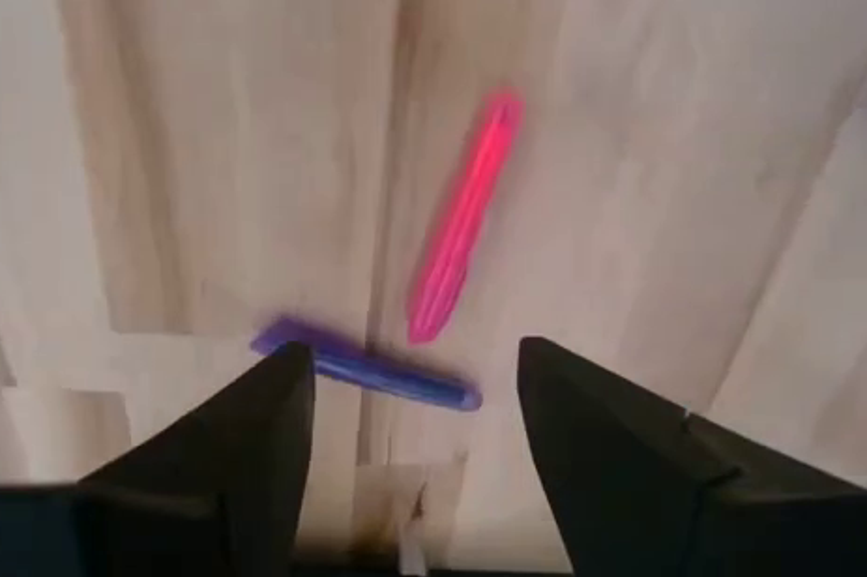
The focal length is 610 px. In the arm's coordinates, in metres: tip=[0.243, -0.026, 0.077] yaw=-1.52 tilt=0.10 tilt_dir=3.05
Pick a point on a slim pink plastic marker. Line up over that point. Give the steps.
Slim pink plastic marker: pixel (446, 259)
Going straight down, the gripper lands at: (403, 197)
Error right in the picture: about 0.015 m
Error up in the picture: about -0.022 m
Picture right, in the arm's axes = (cos(yaw), sin(yaw)) = (cos(-1.52), sin(-1.52)) = (0.051, -0.999)
Picture up, in the arm's axes = (-sin(yaw), cos(yaw)) = (0.999, 0.051)
Move = error right * picture right + error up * picture up = 0.015 * (0.051, -0.999) + (-0.022) * (0.999, 0.051) = (-0.021, -0.016) m
New position = tip + move = (0.243, -0.026) + (-0.021, -0.016) = (0.222, -0.042) m
Distance to move = sqrt((-0.021)^2 + (-0.016)^2) = 0.026 m
Lined up before the move (within 0.02 m)? 0.026 >= 0.02, so no
